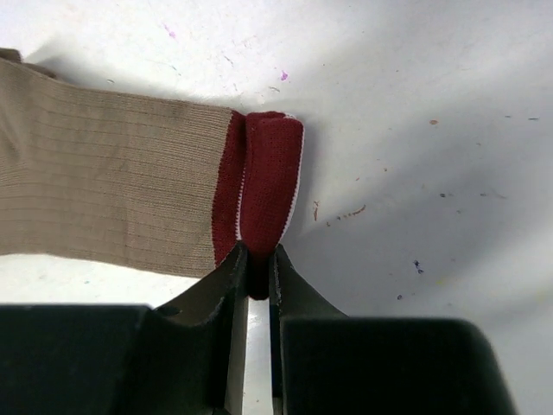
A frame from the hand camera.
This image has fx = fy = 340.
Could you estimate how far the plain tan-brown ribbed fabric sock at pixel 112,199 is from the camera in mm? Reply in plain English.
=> About 164 mm from the camera.
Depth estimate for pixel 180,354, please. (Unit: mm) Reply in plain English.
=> Estimated at 41 mm.
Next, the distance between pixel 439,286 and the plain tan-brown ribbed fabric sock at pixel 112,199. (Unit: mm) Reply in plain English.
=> Somewhere around 158 mm.
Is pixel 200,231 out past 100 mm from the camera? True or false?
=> true
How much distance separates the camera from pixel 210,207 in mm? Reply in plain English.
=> 158 mm or so.
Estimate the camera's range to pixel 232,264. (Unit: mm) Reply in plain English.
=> 112 mm.
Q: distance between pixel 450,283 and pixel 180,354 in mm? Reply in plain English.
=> Close to 142 mm.
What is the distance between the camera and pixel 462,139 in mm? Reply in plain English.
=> About 143 mm from the camera.
